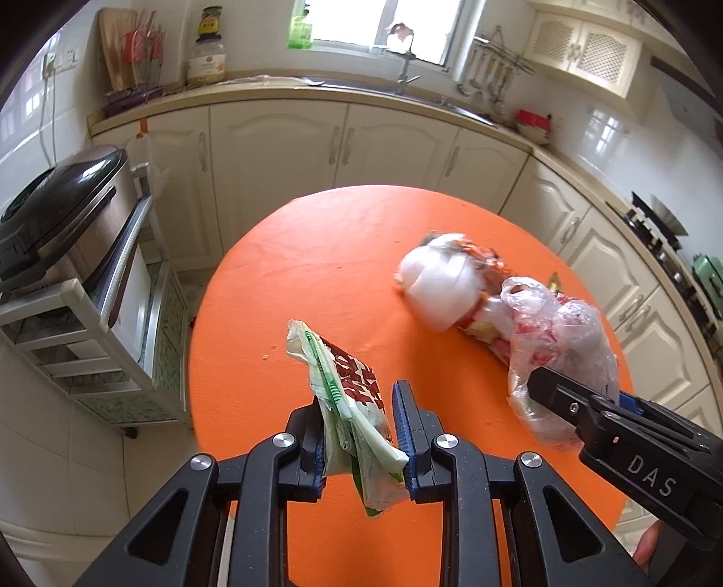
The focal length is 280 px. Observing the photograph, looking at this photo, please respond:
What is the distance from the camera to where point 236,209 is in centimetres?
95.0

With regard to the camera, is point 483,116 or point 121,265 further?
point 483,116

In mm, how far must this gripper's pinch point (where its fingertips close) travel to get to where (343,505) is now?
105

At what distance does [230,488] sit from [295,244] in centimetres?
29.9

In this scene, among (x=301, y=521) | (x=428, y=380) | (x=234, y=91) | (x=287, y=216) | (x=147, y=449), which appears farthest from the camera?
(x=147, y=449)

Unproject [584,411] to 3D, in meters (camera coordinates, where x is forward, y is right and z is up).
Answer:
(0.112, 0.120, -0.051)

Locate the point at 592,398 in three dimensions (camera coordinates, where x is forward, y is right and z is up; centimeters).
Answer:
(11.5, 12.8, -4.5)

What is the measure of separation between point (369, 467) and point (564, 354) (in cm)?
17.6

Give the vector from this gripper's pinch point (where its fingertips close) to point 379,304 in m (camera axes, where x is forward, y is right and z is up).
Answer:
(0.161, 0.018, 0.047)

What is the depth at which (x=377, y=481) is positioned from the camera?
81 millimetres

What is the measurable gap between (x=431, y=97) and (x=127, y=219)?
1390 millimetres

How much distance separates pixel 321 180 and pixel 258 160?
24.7cm

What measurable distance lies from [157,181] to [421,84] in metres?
1.280

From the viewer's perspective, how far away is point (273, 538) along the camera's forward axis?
0.043 m

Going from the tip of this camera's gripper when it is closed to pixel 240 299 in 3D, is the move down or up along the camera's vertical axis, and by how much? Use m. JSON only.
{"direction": "up", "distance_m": 0.052}

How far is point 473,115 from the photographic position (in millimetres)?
968

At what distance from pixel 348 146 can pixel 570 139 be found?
1357 mm

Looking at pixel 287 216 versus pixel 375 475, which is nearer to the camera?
pixel 375 475

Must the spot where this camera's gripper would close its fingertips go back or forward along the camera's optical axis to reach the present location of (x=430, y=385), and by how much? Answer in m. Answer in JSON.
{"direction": "forward", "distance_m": 0.111}

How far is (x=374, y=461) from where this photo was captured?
81 mm

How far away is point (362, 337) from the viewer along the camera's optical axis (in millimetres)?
262

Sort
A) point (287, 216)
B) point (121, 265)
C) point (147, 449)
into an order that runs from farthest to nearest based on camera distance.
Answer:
point (147, 449)
point (121, 265)
point (287, 216)

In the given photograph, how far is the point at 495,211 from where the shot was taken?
1260mm

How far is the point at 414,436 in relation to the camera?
0.263 feet

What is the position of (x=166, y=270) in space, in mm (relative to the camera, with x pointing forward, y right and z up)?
(766, -643, 152)

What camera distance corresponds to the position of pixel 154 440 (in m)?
0.751

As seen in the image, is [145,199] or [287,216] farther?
[145,199]
